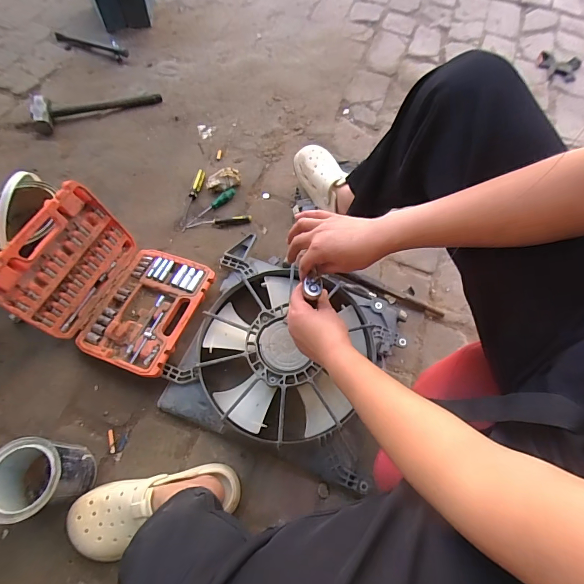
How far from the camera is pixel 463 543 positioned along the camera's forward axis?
0.260m

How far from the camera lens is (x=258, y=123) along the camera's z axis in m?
1.034

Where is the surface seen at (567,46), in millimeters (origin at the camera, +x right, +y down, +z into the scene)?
(946, -844, 1252)

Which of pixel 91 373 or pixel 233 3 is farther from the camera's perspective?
pixel 233 3

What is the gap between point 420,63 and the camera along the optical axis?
1203 millimetres

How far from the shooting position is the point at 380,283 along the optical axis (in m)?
0.798

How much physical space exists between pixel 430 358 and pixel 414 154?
444 mm

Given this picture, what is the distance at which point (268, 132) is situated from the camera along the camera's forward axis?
102.7cm

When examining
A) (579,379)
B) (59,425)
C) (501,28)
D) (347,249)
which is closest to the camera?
(579,379)

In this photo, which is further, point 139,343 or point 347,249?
point 139,343

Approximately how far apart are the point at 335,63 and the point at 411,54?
25.8 cm

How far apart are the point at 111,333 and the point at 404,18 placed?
1.428 metres

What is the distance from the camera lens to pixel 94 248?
72.9 centimetres

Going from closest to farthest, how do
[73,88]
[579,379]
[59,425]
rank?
[579,379] < [59,425] < [73,88]

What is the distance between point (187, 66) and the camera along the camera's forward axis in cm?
116.3

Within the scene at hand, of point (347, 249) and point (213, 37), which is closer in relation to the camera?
point (347, 249)

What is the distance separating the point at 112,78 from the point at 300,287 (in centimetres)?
105.0

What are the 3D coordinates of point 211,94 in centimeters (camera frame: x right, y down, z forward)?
(-24.3, -59.7, 110.3)

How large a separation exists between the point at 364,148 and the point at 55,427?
0.967 meters

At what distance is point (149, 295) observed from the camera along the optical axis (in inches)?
30.29

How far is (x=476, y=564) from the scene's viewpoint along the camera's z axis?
0.253 meters

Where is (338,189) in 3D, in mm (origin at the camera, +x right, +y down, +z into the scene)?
(104, -226, 806)

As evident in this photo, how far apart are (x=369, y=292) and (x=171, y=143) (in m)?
0.674
